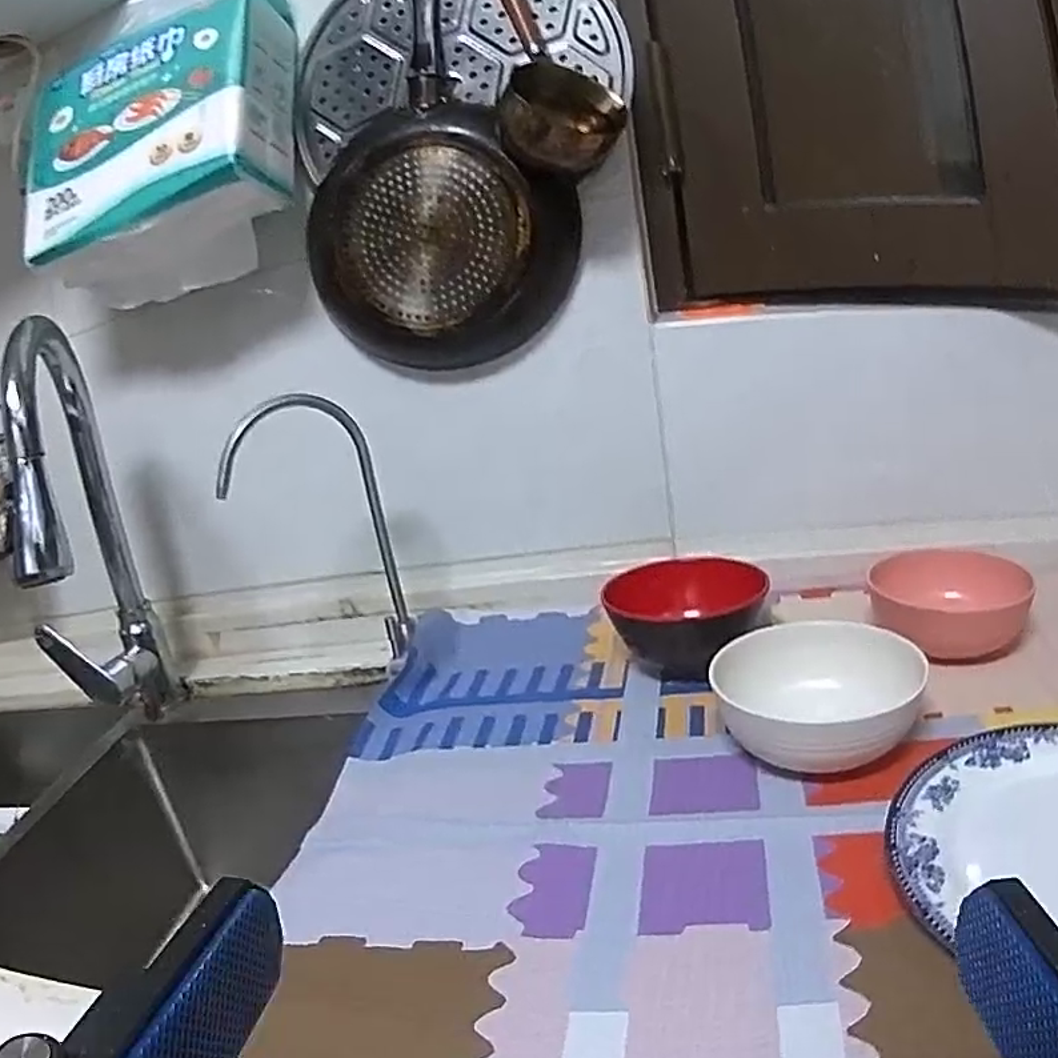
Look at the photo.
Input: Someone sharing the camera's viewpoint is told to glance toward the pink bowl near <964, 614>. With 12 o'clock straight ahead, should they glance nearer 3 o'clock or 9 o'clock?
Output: 3 o'clock
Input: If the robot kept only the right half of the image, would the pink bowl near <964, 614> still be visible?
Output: yes
